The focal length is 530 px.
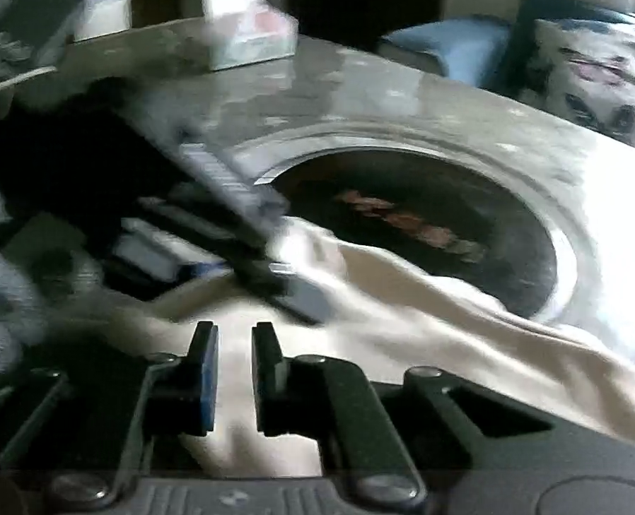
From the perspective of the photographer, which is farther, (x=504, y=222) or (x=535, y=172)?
(x=535, y=172)

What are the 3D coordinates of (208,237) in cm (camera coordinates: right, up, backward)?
(-4.2, 0.8, -20.1)

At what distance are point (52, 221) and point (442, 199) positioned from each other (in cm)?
30.4

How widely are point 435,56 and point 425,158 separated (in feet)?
3.136

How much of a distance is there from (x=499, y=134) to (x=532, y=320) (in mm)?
286

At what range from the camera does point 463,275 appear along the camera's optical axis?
33.1cm

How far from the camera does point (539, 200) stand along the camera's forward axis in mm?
415

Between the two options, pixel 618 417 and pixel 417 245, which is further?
pixel 417 245

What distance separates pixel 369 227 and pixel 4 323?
0.854 ft

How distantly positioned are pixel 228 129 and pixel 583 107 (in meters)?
1.246

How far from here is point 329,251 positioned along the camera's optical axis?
0.291 meters

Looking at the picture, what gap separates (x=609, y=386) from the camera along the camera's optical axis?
0.224 m

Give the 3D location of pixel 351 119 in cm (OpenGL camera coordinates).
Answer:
(3.5, 13.6, -50.9)

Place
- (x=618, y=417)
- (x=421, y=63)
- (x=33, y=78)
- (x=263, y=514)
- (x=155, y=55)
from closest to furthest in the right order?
(x=263, y=514) → (x=33, y=78) → (x=618, y=417) → (x=155, y=55) → (x=421, y=63)

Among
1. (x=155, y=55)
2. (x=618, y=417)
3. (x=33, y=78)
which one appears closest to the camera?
(x=33, y=78)

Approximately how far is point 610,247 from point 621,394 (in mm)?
183

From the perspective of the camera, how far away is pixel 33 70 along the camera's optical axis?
0.155m

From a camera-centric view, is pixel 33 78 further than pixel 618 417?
No

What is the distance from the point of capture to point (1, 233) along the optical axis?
156 millimetres

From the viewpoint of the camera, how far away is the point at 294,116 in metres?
0.503

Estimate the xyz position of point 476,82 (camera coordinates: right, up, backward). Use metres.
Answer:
(0.492, 0.512, -1.474)

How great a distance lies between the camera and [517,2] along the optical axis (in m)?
1.747

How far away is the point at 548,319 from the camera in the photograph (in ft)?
0.971
